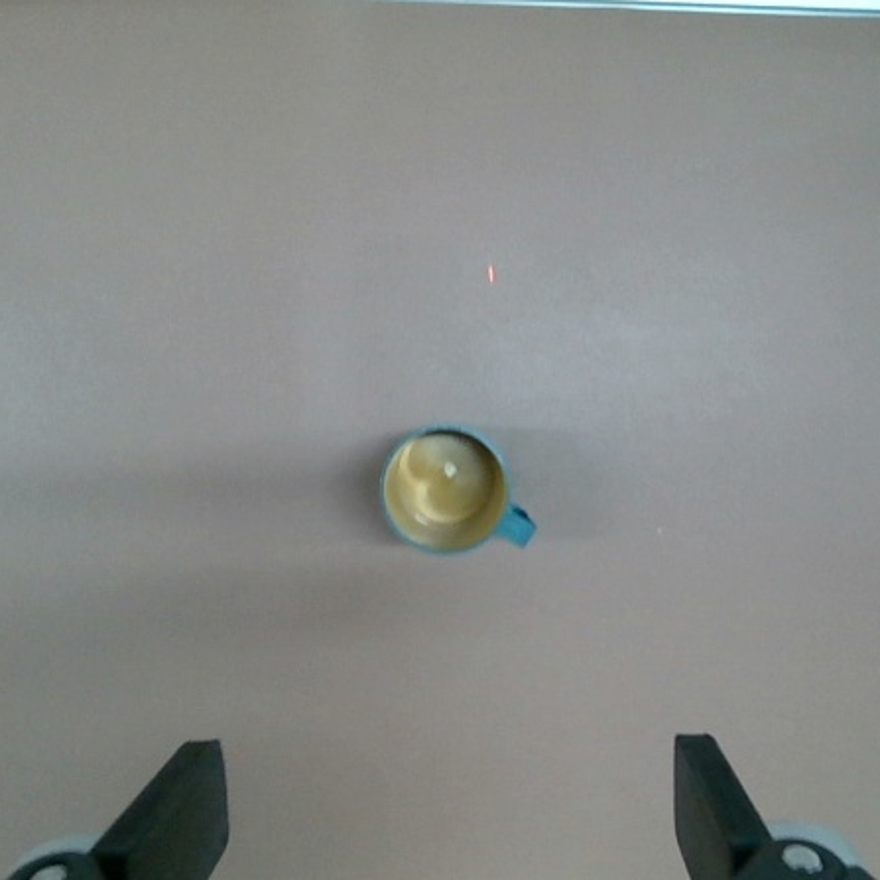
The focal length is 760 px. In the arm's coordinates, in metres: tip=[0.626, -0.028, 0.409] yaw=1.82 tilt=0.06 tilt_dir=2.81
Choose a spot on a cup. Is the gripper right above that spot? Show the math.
Cup: at (445, 493)
Spot straight below the gripper: (465, 517)
Offset right in the image ~ -0.014 m
Offset up in the image ~ 0.018 m
Image right, in the arm's axes = (cos(yaw), sin(yaw)) = (cos(1.82), sin(1.82)) = (-0.247, 0.969)
Image up, in the arm's axes = (-sin(yaw), cos(yaw)) = (-0.969, -0.247)
Move = offset right * image right + offset up * image up = -0.014 * (-0.247, 0.969) + 0.018 * (-0.969, -0.247) = (-0.014, -0.018) m
Goal = tip + move = (0.626, -0.028) + (-0.014, -0.018) = (0.612, -0.046) m
Distance to move = sqrt((-0.014)**2 + (-0.018)**2) = 0.023 m
Lined up (within 0.02 m)? 0.023 >= 0.02, so no
